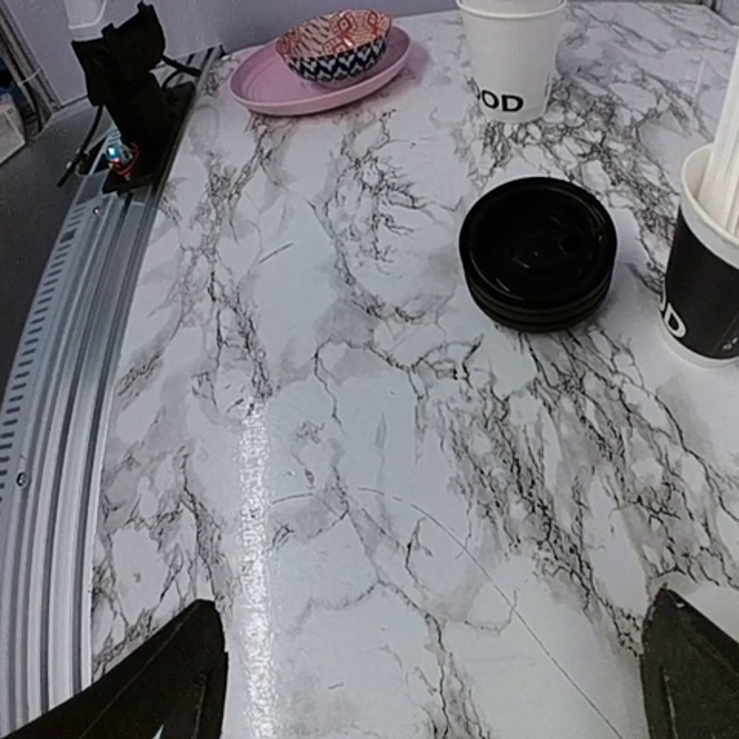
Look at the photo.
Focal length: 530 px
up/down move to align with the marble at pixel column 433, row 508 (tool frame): down: 9 cm
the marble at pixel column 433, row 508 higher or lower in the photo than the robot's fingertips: higher
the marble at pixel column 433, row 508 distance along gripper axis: 15 cm
